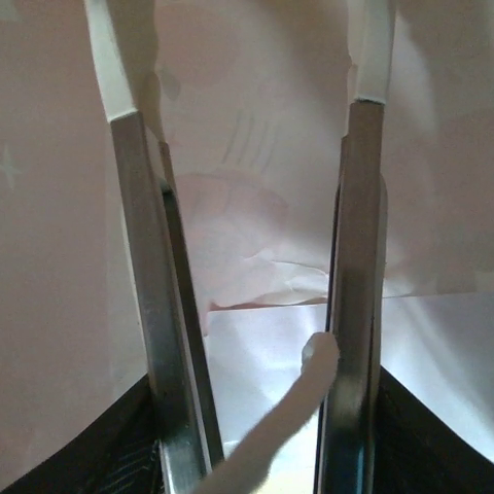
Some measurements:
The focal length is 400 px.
alignment offset from the tool axis to the bag at (x=270, y=206)	0.2 cm to the right, 0.5 cm up
gripper advance to level with the bag at (x=270, y=206)	9.7 cm
